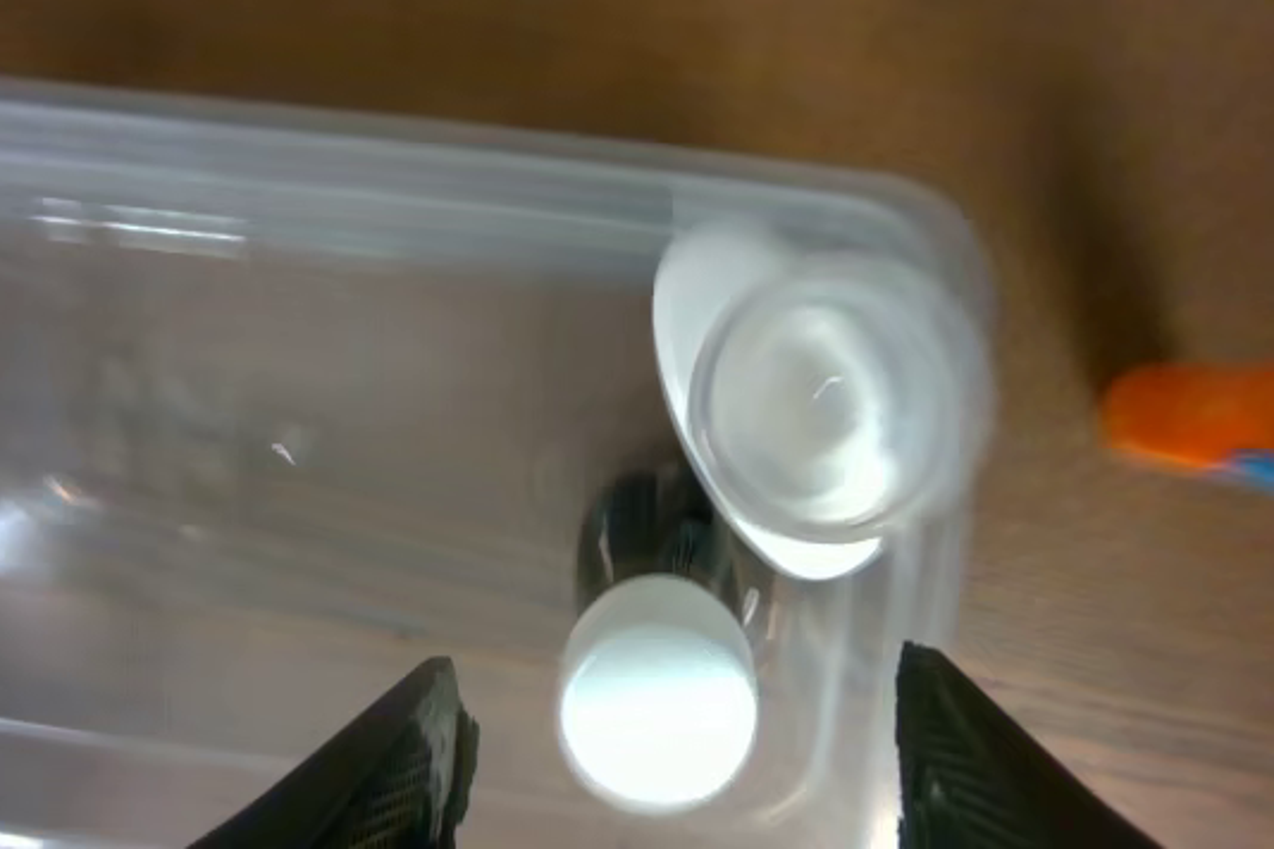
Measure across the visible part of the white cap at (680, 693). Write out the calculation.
True size ~ 2.9 cm
Endpoints: (561, 693), (755, 693)
Apparent size = 755 - 561 = 194 px
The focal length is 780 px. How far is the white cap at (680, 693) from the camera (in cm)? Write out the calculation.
Depth = focal length * true size / apparent size = 780 * 2.9 / 194 = 11.7 cm
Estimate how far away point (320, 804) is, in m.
0.061
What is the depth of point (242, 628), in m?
0.238
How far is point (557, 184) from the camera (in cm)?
22.5
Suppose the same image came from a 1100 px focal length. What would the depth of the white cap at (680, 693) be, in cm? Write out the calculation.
Depth = focal length * true size / apparent size = 1100 * 2.9 / 194 = 16.4 cm
